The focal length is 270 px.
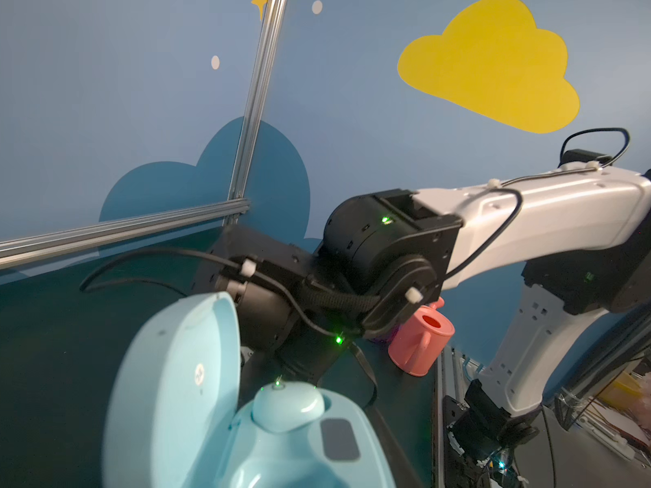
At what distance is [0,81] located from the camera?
1.086 feet

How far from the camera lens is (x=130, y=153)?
518 millimetres

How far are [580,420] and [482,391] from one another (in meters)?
0.484

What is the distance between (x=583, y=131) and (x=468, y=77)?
9.22 inches

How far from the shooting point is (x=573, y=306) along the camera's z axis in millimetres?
343

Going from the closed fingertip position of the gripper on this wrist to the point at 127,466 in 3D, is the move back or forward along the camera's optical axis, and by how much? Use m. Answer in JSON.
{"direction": "back", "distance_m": 0.037}

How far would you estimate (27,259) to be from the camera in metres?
0.365

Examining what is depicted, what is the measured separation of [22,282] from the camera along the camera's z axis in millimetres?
402

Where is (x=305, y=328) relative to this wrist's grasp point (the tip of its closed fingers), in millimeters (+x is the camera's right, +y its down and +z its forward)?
(-2, -8, 84)

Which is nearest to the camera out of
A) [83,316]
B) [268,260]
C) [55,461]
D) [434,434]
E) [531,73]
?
[268,260]

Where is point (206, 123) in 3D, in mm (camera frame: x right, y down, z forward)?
(-293, -269, 662)

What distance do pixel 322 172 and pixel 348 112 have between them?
0.149 meters

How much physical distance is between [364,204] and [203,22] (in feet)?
1.944

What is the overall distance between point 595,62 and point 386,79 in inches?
14.34

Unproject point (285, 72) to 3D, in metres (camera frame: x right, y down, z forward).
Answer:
(-0.110, -0.410, 0.744)

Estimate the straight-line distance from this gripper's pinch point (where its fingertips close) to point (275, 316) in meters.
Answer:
0.079

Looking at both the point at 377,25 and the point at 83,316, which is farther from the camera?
the point at 377,25

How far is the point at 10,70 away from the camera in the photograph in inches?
13.28

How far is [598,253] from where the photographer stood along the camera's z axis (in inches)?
12.40

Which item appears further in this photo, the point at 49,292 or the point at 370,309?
the point at 49,292

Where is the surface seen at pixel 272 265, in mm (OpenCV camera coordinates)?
(-33, 13, 162)

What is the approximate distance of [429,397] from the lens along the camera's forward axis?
57.8 centimetres

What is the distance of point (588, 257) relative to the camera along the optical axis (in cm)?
32.3

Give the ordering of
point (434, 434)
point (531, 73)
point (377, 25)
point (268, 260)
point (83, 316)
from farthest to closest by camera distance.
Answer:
point (377, 25), point (531, 73), point (434, 434), point (83, 316), point (268, 260)

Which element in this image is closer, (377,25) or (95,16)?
(95,16)

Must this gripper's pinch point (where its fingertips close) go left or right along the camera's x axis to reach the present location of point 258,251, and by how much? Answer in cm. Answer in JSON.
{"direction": "left", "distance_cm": 3.0}

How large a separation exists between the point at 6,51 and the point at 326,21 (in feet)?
1.962
